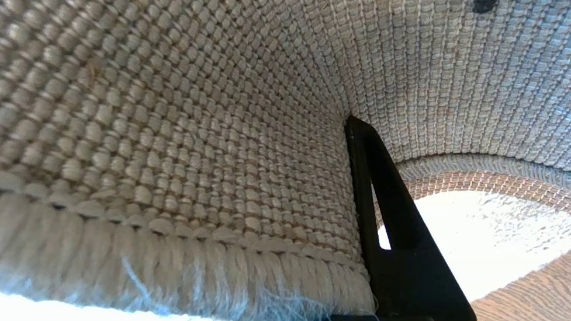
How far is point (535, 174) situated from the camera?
0.590ft

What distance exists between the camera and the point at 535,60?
0.420ft

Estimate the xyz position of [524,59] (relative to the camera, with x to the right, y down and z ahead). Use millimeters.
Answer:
(84, -35, 129)

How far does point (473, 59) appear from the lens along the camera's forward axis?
133 millimetres

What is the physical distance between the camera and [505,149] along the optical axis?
17.3 centimetres

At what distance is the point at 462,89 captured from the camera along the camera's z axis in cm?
14.6

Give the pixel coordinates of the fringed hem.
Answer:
(159,269)

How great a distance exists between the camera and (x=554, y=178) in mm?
179

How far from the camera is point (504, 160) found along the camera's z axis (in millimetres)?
177

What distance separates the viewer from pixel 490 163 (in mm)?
178

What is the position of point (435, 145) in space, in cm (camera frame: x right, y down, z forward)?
(6.9, -0.7, 17.3)
